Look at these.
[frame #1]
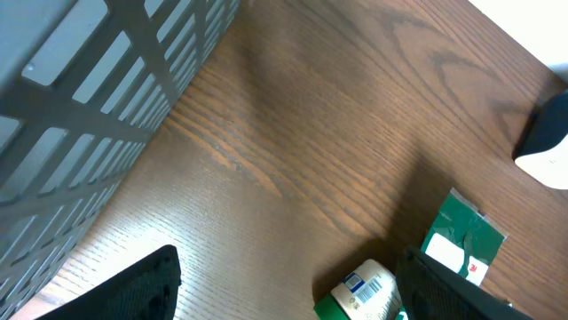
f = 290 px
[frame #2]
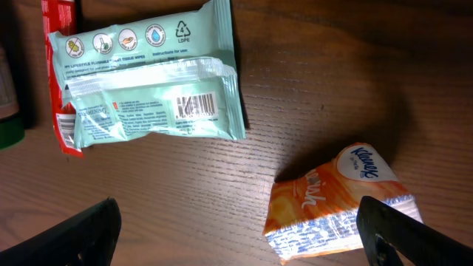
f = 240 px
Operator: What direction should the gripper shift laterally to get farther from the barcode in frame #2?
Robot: right
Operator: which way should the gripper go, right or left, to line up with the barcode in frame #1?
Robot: right
